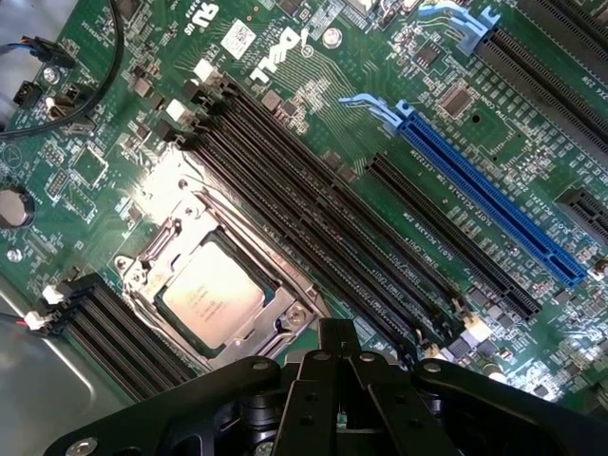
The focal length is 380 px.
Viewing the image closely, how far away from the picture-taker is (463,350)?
14.6cm

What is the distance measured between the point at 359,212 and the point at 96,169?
0.135 m

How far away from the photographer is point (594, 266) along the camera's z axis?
147mm

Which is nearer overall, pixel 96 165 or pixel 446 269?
pixel 446 269

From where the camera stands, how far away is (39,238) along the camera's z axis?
0.205m

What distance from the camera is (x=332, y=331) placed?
0.463ft

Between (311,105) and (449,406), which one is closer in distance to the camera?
(449,406)

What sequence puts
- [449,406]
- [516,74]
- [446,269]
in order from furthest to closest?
[446,269], [516,74], [449,406]

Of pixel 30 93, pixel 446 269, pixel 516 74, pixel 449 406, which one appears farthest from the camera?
pixel 30 93

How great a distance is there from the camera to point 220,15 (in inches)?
6.41

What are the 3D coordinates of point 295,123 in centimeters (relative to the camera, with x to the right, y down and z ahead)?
(-0.3, -4.8, 16.3)

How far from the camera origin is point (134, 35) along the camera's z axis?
0.568 ft

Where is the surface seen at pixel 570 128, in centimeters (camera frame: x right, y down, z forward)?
(9.8, -3.8, 13.6)

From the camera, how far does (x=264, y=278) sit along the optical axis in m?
0.173

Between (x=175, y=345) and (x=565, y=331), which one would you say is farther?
(x=175, y=345)

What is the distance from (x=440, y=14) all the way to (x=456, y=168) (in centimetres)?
6.1

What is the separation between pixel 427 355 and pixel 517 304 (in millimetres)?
40

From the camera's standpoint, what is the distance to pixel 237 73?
166 millimetres

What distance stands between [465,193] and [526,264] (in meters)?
0.039

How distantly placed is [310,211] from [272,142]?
3.5cm

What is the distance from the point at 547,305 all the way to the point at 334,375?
10.5 centimetres

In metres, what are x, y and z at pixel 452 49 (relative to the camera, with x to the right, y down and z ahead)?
(0.059, -0.072, 0.145)

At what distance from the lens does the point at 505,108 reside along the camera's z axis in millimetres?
145
